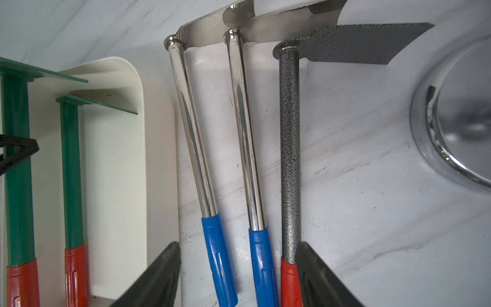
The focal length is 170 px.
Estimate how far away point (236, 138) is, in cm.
24.7
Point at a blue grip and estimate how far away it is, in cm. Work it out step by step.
Pixel: (219, 258)
Edge pixels: (209, 263), (229, 259)
Apparent size = √((229 - 209)² + (263 - 259)²) = 20 px
Actual size ≈ 2.6 cm
Distance from the camera = focal length · actual size / apparent size = 170 · 2.6 / 20 = 22.1 cm
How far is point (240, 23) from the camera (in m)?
0.218
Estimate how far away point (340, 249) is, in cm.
20.7
